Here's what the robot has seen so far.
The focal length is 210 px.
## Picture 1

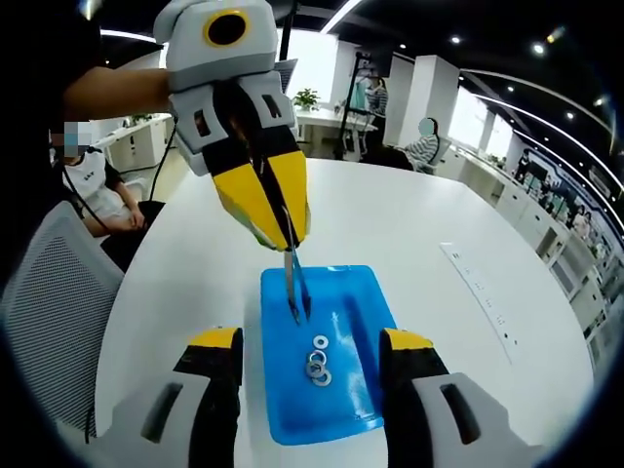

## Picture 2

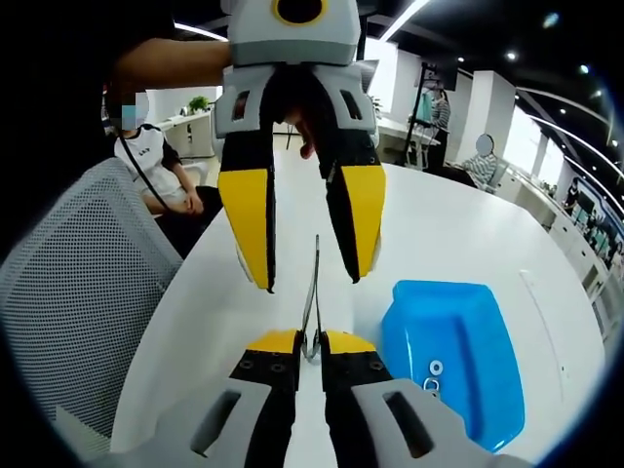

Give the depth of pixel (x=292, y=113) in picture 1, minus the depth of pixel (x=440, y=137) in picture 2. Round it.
-64 inches
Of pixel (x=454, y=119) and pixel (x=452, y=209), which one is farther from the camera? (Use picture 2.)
pixel (x=454, y=119)
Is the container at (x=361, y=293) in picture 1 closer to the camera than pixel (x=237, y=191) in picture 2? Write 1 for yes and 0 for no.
0
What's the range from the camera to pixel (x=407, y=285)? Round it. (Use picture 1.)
11 inches
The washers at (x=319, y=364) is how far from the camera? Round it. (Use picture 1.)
7 inches
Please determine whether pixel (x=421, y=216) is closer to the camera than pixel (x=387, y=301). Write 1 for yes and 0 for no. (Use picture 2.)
0
